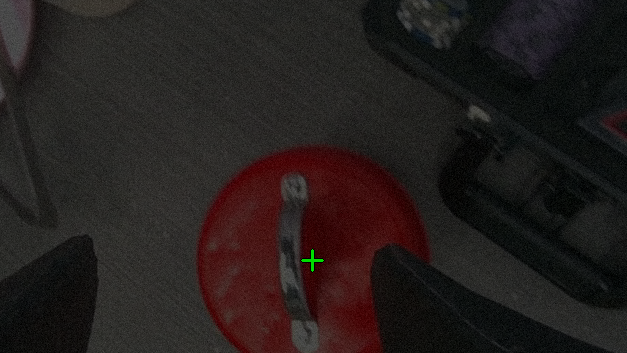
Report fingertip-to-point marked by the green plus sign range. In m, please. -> 0.114 m
